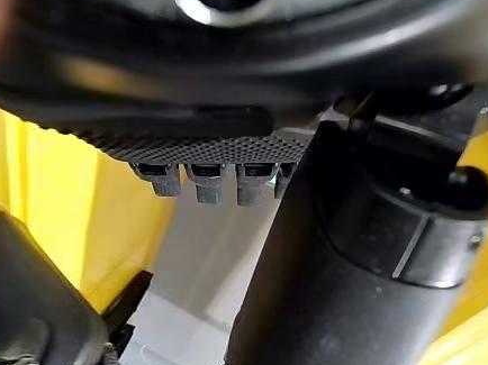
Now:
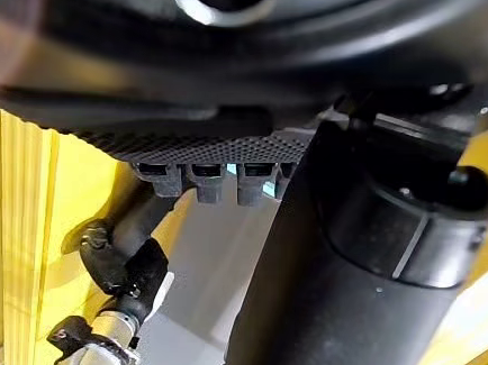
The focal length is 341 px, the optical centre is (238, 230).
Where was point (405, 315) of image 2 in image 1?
on the gripper
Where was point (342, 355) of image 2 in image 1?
on the gripper
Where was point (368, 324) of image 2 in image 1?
on the gripper
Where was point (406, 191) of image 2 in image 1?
on the gripper
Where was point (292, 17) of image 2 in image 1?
on the gripper
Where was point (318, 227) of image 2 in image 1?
on the gripper
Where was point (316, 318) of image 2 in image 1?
on the gripper
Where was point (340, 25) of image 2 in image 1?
on the gripper
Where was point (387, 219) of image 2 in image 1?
on the gripper
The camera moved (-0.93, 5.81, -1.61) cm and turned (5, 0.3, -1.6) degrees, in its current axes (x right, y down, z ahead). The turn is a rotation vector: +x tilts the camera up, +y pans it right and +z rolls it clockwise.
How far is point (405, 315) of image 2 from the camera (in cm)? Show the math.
Match in image 1: it moves with the camera, so can't triangulate
Depth by eye ≈ 6.5 cm
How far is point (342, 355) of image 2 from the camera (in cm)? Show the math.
Match in image 1: it moves with the camera, so can't triangulate
Depth by eye ≈ 7.1 cm
